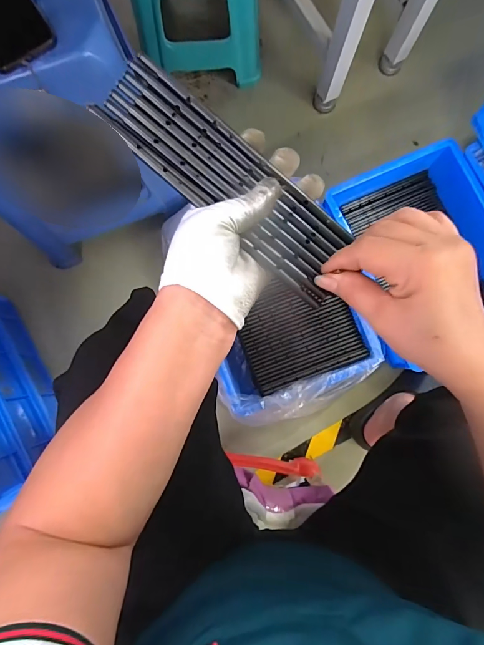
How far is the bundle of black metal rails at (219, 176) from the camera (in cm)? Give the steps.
Edges: (104, 101), (325, 294)
True size ≈ 22.3 cm
Size in the image = √((325 − 104)² + (294 − 101)²) = 293 px
Focal length ≈ 350 px
Depth = focal length × true size ÷ size in the image = 350 × 22.3 ÷ 293 = 26.6 cm
